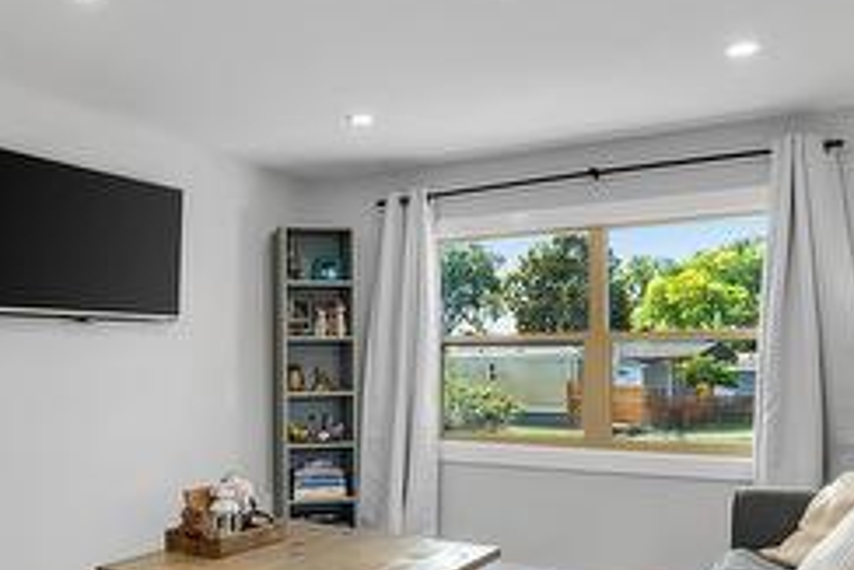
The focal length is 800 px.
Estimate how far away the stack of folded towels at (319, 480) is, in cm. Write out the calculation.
Opposite edges: (291, 482), (348, 482)
True span ≈ 34.6 cm
Span in the image = 348 − 291 = 57 px
Depth = focal length × true span ÷ span in the image = 800 × 34.6 ÷ 57 = 485.6 cm
